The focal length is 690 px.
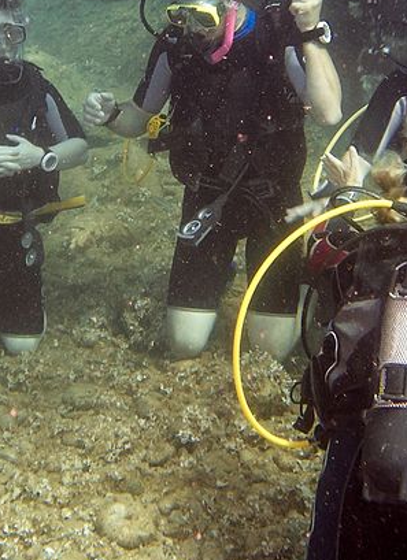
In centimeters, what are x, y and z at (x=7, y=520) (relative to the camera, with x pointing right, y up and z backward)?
(-92, -112, -332)

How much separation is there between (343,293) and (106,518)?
5.10 feet

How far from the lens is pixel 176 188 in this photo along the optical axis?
6743 millimetres

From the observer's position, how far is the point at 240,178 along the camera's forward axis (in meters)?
4.40

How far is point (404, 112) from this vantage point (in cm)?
389

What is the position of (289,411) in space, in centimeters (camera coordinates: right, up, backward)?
(49, -74, -409)

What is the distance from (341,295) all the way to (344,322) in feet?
0.90

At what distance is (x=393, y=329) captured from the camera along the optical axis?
2259mm

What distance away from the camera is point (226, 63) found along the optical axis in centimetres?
426

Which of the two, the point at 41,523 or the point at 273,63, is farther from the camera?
the point at 273,63

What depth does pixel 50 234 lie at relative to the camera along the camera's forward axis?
20.5ft

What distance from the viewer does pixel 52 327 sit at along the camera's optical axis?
509 cm

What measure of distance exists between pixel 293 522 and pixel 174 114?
254 cm

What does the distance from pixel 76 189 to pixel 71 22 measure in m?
4.12

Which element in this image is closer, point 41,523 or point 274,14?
point 41,523

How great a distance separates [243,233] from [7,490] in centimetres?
216

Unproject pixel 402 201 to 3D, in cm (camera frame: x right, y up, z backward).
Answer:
(70, 29, -245)

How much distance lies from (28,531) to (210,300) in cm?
191

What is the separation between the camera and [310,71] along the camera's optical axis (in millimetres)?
4014

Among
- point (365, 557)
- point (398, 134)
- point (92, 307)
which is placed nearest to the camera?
point (365, 557)

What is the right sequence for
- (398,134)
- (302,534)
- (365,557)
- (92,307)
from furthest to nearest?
(92,307)
(398,134)
(302,534)
(365,557)

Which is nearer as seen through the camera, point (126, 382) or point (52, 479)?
point (52, 479)

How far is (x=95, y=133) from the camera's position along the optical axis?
751 centimetres
